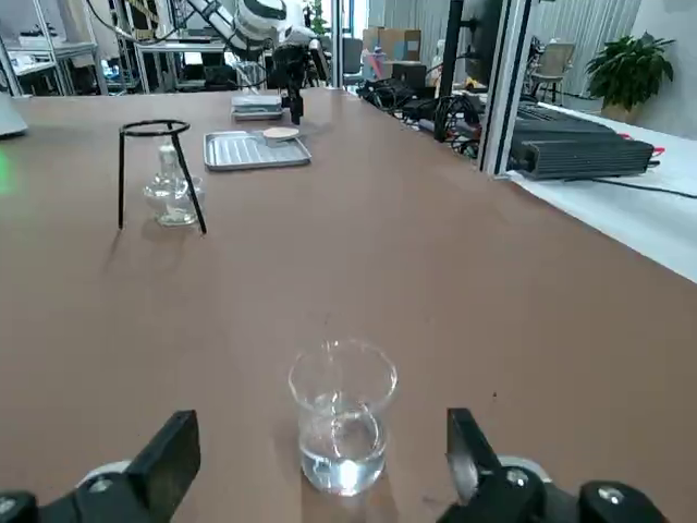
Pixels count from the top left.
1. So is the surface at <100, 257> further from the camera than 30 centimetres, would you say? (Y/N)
Y
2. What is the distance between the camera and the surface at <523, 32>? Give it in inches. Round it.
25 inches from the camera.
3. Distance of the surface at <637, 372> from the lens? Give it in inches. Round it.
Roughly 13 inches from the viewpoint.
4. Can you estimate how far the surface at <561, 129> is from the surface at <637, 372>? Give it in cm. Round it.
The distance is about 71 centimetres.
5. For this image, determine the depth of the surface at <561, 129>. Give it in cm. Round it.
Its depth is about 90 centimetres.
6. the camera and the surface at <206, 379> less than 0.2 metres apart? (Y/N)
N
